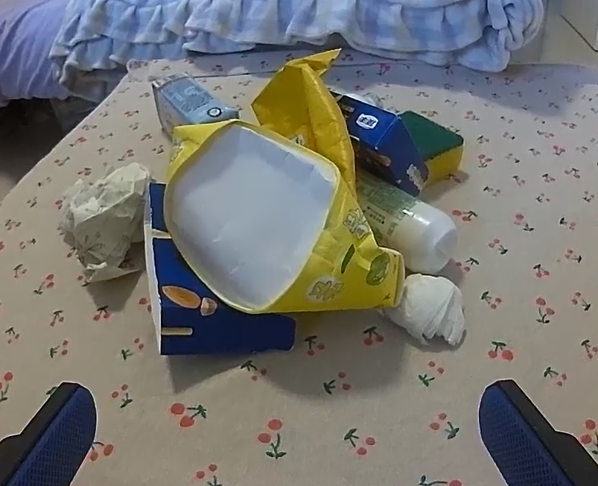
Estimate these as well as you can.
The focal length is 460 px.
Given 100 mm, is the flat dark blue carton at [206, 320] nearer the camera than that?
nope
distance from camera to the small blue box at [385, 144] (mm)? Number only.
241
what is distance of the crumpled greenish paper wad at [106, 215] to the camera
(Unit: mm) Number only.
250
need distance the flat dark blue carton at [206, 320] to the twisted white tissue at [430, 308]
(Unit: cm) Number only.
10.7
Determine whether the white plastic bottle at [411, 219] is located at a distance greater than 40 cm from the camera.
nope
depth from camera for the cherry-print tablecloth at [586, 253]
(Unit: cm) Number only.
26.4
